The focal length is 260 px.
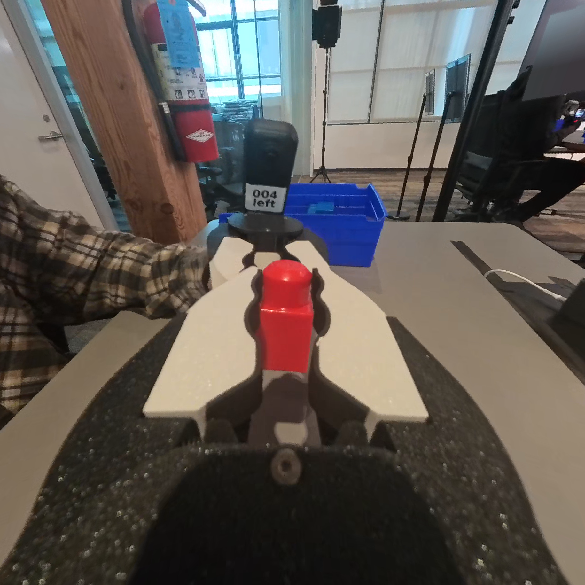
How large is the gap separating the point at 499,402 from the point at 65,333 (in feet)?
2.127

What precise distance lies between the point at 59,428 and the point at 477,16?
5.833 meters

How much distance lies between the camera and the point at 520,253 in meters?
0.512

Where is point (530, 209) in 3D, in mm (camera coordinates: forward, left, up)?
(1998, -1815, 634)

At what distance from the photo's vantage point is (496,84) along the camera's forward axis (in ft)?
12.676

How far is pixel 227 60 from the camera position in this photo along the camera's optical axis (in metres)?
3.961

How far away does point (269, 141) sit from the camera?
210mm

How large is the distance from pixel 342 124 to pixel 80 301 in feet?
16.531

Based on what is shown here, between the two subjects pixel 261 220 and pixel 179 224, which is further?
pixel 179 224

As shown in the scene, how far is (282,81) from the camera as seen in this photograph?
3.856 meters

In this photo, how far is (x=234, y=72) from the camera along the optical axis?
4.031m

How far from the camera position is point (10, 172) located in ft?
4.761

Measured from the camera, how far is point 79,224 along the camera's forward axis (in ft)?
1.215

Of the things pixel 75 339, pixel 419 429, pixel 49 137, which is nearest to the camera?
pixel 419 429

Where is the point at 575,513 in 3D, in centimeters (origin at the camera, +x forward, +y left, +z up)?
(19.2, -20.3, -15.9)

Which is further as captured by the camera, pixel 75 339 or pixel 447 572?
pixel 75 339

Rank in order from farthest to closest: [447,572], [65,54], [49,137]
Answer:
[49,137] → [65,54] → [447,572]

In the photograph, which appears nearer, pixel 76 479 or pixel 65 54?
pixel 76 479

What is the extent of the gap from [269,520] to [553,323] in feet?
1.532

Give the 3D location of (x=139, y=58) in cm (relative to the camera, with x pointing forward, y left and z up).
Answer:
(54.5, 33.3, 50.7)

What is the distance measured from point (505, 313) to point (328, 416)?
0.412 meters

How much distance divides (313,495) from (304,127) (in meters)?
4.907

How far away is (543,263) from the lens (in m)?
0.477
